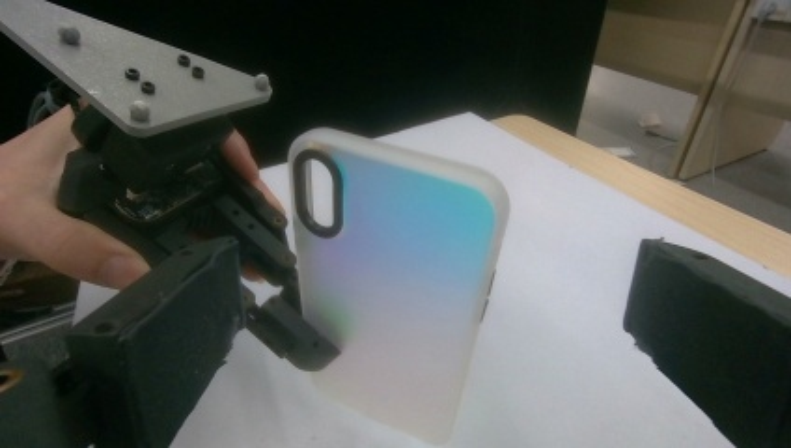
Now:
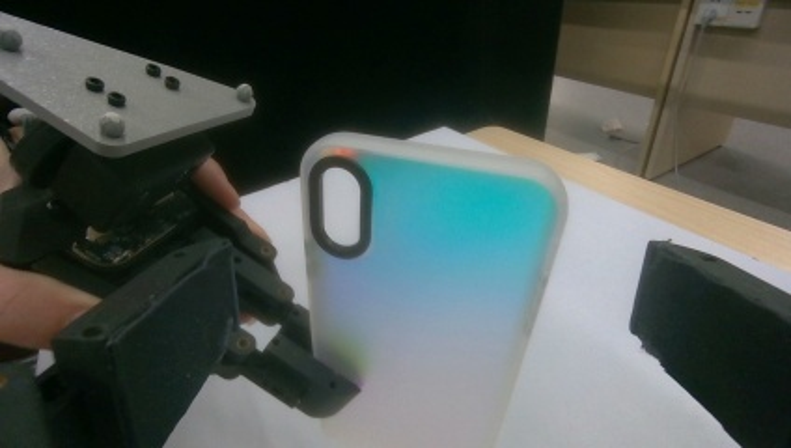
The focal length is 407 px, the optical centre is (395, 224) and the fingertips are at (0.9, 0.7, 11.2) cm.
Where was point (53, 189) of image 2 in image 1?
[101, 155]
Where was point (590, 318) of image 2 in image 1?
[589, 308]
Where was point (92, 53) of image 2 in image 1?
[135, 44]
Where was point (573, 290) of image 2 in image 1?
[575, 281]
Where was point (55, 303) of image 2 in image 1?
[97, 248]
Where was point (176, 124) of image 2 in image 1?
[196, 109]
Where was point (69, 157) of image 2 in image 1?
[113, 131]
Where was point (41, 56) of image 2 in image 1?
[94, 49]
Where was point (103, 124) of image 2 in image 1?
[132, 110]
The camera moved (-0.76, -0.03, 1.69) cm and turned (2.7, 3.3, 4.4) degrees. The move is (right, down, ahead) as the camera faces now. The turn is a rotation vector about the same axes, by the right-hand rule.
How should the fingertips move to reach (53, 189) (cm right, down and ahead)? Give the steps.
Match in image 1: (101, 155)
Lens distortion: small
Without the rotation = (101, 155) rotated by (-2.7, -3.3, -4.4) degrees = (62, 196)
Shift in x = 62 - 53 = 9 px, too small to triangulate
Estimated depth ≈ 11.9 cm
Right of the camera = (x - centre x) · depth / focal length = (53 - 395) · 11.9 / 407 = -10.0 cm
Down from the camera = (y - centre y) · depth / focal length = (189 - 224) · 11.9 / 407 = -1.0 cm
From the fingertips = (right, down, depth) - fingertips = (-10.0, -1.0, 11.9) - (0.9, 0.7, 11.2) = (-10.9, -1.7, 0.7) cm
Between the fingers? no
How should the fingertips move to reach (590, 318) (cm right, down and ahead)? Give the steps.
Match in image 1: (589, 308)
Lens distortion: small
Without the rotation = (589, 308) rotated by (-2.7, -3.3, -4.4) degrees = (569, 312)
Shift in x = 569 - 590 = -21 px
Pixels from centre = 569 - 395 = 174 px
Depth = (focal length · move right - pixels from centre · move ahead) / shift = (407 · (-0.76) - 174 · 1.69) / (-21) = (-309.32 - 294.06) / (-21) = -603.38 / (-21) = 28.7 cm
Right of the camera ≈ 13.9 cm
Down from the camera ≈ 6.7 cm
From the fingertips = (right, down, depth) - fingertips = (13.9, 6.7, 28.7) - (0.9, 0.7, 11.2) = (13.0, 6.0, 17.5) cm
Between the fingers? no
